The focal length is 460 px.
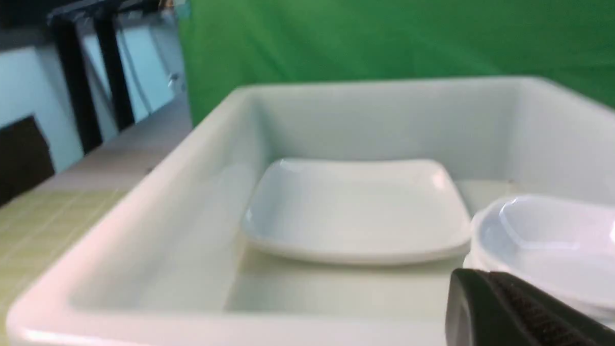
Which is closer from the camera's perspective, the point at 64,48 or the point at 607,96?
the point at 607,96

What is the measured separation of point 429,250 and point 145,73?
1182 millimetres

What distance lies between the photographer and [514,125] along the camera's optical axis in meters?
0.594

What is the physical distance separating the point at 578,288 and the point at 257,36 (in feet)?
1.613

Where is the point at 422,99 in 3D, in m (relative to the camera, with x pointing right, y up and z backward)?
(0.148, 0.095, -0.595)

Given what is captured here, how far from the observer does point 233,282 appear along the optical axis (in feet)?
1.384

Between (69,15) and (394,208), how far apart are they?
2.491 ft

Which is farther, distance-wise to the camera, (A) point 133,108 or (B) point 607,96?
(A) point 133,108

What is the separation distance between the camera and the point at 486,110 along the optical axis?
1.950 feet

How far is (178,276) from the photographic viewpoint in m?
0.311

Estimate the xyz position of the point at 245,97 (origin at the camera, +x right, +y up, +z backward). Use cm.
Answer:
(-7.7, 9.3, -57.2)

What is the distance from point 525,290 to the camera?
0.087 m

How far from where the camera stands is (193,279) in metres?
0.336

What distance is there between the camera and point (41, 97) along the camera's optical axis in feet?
3.975

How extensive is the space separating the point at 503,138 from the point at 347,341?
1.685 ft

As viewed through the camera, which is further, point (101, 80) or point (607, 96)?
point (101, 80)

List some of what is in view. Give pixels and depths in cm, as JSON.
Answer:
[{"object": "dish", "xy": [560, 245], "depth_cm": 30.4}]

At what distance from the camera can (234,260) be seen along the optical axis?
0.432 meters
